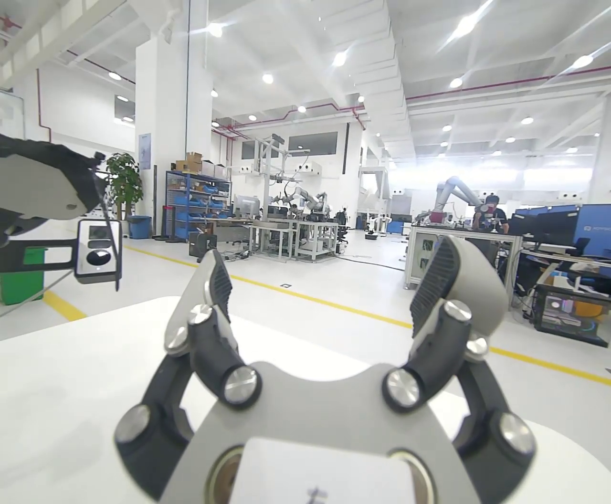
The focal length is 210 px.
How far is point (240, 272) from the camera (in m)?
3.132
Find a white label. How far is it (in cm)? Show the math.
Position in the image: (277, 471)
Opposite edges: (238, 470), (409, 470)
Span in the image = 409 - 238 = 171 px
True span ≈ 3.4 cm
Depth = focal length × true span / span in the image = 210 × 3.4 / 171 = 4.2 cm
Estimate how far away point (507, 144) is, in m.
5.553
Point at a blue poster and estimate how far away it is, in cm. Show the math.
Position in the image: (143, 139)
Opposite edges: (144, 169), (145, 133)
Span in the image = √((145 - 144)² + (169 - 133)²) = 36 px
True span ≈ 71.1 cm
Depth = focal length × true span / span in the image = 210 × 71.1 / 36 = 414.7 cm
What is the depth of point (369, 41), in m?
3.619
